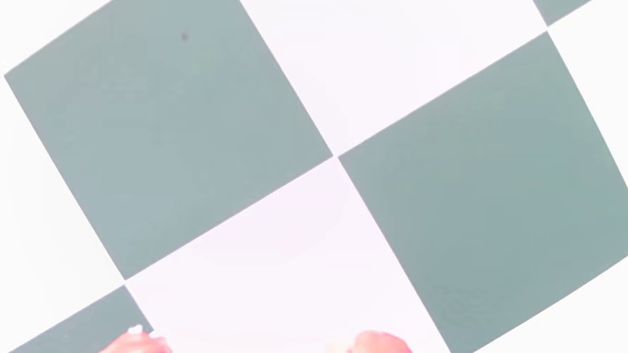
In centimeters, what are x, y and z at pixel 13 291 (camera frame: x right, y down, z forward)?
(-4.8, 1.9, 13.2)

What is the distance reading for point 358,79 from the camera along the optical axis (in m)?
0.127

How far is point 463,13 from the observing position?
0.126 meters

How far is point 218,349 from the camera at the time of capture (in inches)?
5.20

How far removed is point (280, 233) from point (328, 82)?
24mm

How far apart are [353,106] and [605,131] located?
4.0 centimetres

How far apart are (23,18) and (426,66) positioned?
6.2 cm

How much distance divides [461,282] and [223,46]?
51 millimetres

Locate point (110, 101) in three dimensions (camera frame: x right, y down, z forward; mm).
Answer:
(-31, -11, 128)

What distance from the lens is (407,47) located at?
0.415 feet

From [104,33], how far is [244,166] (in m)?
0.029

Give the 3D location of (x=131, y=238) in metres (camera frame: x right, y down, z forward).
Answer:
(-0.028, 0.010, 0.130)

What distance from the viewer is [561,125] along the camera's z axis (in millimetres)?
127

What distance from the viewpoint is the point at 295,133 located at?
0.420 ft

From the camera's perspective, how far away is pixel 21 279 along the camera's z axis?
0.131 m

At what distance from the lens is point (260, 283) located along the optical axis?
0.131 m

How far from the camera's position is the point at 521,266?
13.0 centimetres
